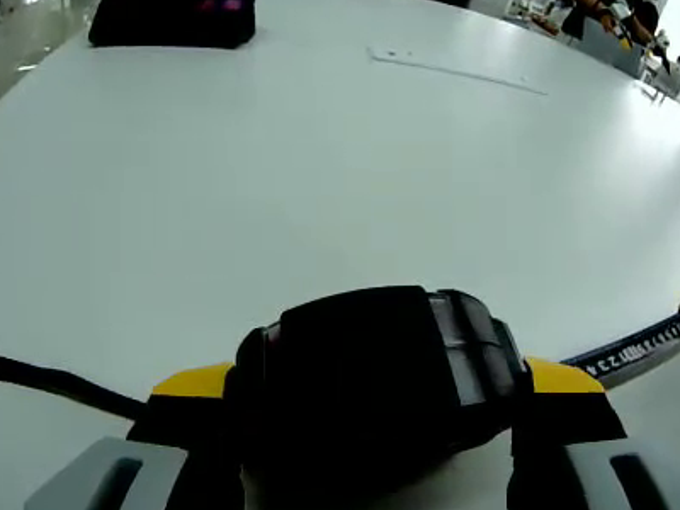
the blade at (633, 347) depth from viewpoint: 17 centimetres.
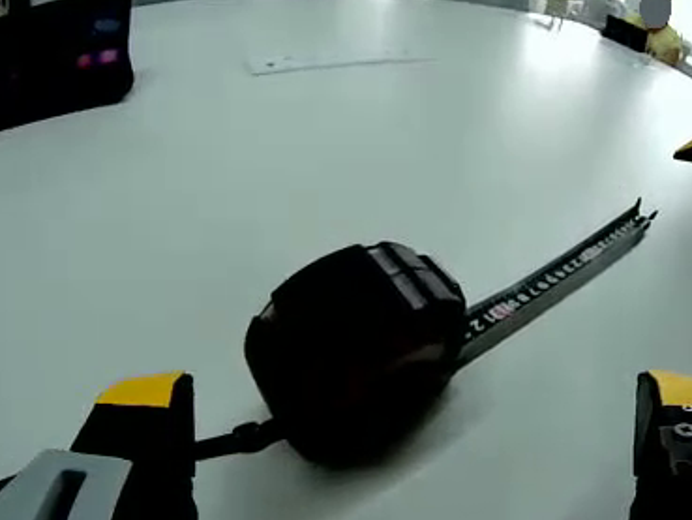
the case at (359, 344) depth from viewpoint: 12 centimetres.
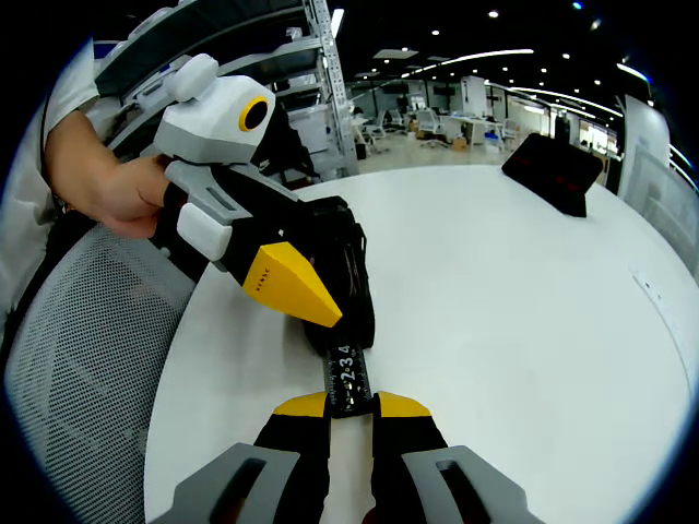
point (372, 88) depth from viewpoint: 393 centimetres.
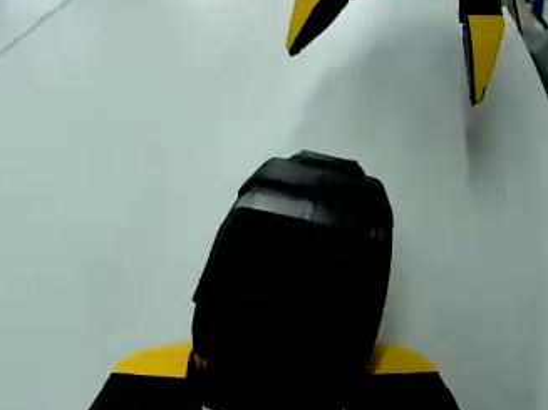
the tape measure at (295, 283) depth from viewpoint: 8 centimetres.
